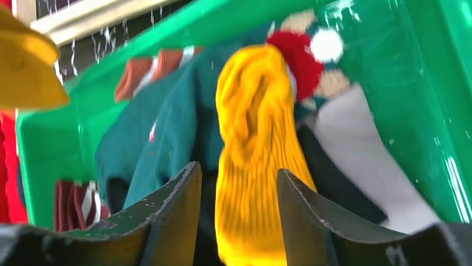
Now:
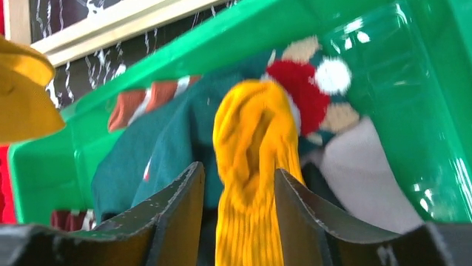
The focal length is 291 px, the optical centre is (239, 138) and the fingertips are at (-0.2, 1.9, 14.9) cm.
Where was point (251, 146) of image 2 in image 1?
[250, 108]
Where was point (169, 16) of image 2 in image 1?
out of view
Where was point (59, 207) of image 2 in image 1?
[63, 176]
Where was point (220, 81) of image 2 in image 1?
[223, 49]
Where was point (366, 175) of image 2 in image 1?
[356, 137]
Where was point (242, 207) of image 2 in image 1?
[241, 163]
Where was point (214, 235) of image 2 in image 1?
[215, 190]
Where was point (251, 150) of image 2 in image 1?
[251, 112]
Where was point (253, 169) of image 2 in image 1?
[252, 129]
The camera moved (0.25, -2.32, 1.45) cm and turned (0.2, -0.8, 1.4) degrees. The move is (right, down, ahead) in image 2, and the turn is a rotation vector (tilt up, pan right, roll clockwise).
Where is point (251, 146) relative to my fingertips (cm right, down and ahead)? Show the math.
In image 1: (250, 108)
Lens distortion: small
Corrected for the turn = (250, 108) rotated by (-0.2, 0.8, -1.4) degrees = (253, 109)
Disparity in y = 109 − 146 = -37 px
Pixels from centre = 109 − 138 = -29 px
Depth = (focal length × move down − pixels from centre × move ahead) / disparity = (291 × (-2.32) − (-29) × 1.45) / (-37) = (-675.12 − (-42.05)) / (-37) = -633.07 / (-37) = 17.1 cm
Right of the camera = (x − centre x) × depth / focal length = (251 − 239) × 17.1 / 291 = 0.7 cm
Down from the camera = (y − centre y) × depth / focal length = (146 − 138) × 17.1 / 291 = 0.5 cm
From the fingertips = (right, down, depth) − fingertips = (0.7, 0.5, 17.1) − (-0.2, 1.9, 14.9) = (0.9, -1.4, 2.2) cm
Between the fingers? no
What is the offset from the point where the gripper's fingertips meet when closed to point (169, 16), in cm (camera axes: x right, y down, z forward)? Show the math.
In image 1: out of view, so can't triangulate
Depth by eye ≈ 22.7 cm
Right of the camera = (x − centre x) × depth / focal length = (169 − 239) × 22.7 / 291 = -5.5 cm
Down from the camera = (y − centre y) × depth / focal length = (16 − 138) × 22.7 / 291 = -9.5 cm
From the fingertips = (right, down, depth) − fingertips = (-5.5, -9.5, 22.7) − (-0.2, 1.9, 14.9) = (-5.3, -11.4, 7.8) cm
Between the fingers? no
